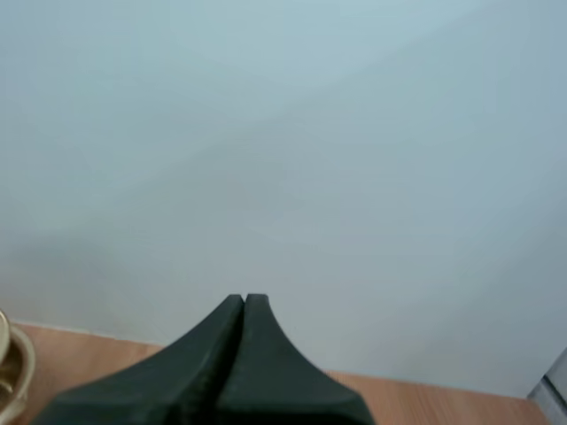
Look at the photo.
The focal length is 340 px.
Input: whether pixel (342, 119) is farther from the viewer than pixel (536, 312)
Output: no
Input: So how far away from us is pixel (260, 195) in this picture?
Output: Along the camera's viewing axis, pixel (260, 195) is 0.34 m out.
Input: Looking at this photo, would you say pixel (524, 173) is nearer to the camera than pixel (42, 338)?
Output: yes
